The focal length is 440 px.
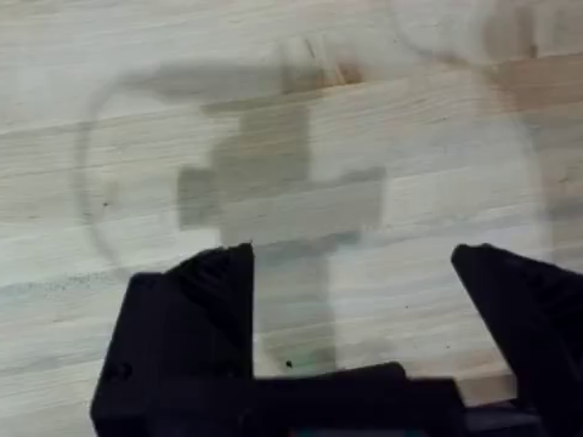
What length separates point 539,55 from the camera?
1.419 ft

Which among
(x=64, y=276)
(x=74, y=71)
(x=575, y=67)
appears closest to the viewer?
(x=74, y=71)

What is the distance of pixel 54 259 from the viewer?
400mm

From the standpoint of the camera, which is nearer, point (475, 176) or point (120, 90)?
point (120, 90)

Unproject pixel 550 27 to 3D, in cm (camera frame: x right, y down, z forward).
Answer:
(23.6, -17.5, 42.9)

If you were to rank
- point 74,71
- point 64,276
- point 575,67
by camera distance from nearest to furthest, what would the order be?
point 74,71, point 64,276, point 575,67

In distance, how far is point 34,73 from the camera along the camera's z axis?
0.365 meters

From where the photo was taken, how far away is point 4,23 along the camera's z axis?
354 millimetres

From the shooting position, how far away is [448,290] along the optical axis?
47.1 centimetres

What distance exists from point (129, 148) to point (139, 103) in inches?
1.61

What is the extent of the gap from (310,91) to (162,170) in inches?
6.04

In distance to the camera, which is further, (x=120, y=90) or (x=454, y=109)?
(x=454, y=109)

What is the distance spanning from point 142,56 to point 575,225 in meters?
0.453

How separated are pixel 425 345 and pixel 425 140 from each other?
8.45 inches

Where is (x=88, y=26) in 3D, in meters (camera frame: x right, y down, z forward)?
(-0.173, -0.164, 0.365)

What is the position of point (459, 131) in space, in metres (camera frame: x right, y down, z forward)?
(0.159, -0.082, 0.436)

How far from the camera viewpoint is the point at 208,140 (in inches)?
15.76

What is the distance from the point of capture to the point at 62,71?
0.368m

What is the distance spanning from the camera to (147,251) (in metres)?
0.413

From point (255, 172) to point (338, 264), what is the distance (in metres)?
0.123

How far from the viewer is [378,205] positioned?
0.439 meters

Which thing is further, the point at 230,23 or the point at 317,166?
the point at 317,166
